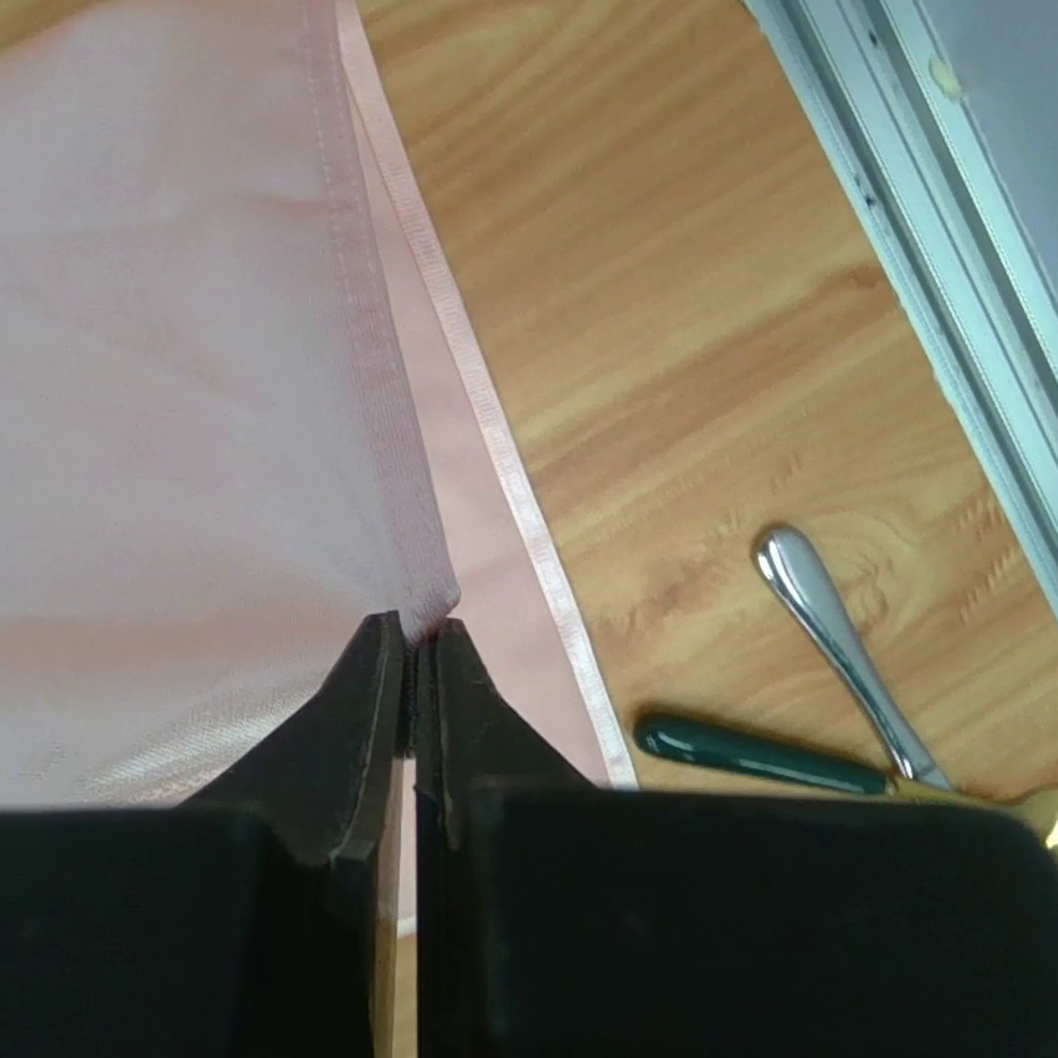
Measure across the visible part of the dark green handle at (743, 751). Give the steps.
Physical size ~ 8.4 cm
Endpoints: (636, 730), (888, 780)
Size in the image = sqrt((888 - 636)**2 + (780 - 730)**2) = 257 px
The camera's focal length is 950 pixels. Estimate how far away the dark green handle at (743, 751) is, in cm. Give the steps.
Distance = focal length * physical size / size in the image = 950 * 8.4 / 257 = 31.1 cm
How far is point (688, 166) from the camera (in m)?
0.27
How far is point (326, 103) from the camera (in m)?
0.26
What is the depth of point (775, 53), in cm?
26.3
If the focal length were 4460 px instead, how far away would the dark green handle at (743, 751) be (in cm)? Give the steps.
Distance = focal length * physical size / size in the image = 4460 * 8.4 / 257 = 145.8 cm
